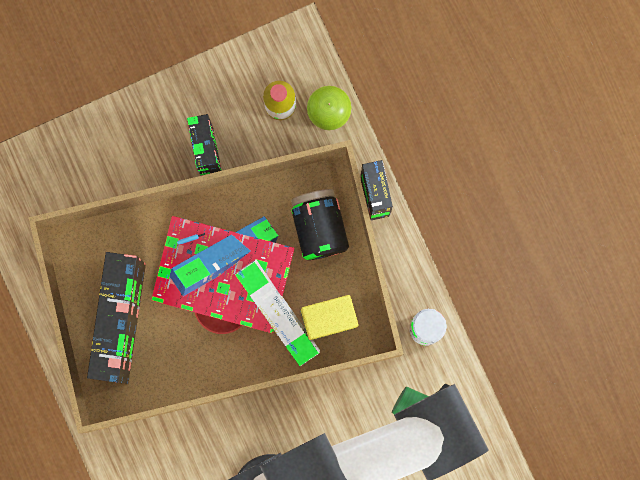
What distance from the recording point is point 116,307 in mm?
3312

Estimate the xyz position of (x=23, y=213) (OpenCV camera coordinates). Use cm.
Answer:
(-55.6, -5.0, 350.3)

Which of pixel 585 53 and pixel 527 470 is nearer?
pixel 527 470

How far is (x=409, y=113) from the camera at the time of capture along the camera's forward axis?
14.481 ft

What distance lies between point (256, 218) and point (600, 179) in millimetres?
1194

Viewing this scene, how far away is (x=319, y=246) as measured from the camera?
340.7cm

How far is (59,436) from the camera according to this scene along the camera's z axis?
434.4 centimetres

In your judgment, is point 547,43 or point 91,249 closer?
point 91,249

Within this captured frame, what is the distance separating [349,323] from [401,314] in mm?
147

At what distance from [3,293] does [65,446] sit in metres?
0.39

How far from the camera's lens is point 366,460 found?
2724mm

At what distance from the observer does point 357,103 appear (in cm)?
352.2

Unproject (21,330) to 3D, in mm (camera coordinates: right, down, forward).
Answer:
(-697, 211, 4367)

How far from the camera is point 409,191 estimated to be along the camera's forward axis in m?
4.40

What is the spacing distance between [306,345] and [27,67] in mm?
1365

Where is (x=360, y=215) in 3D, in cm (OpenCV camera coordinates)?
(7.6, -4.6, 349.9)

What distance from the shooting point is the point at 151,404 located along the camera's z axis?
346.6 centimetres

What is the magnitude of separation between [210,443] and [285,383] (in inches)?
7.57

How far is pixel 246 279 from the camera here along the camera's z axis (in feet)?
11.13

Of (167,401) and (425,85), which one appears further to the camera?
(425,85)

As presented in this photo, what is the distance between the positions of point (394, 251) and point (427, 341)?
0.21 meters
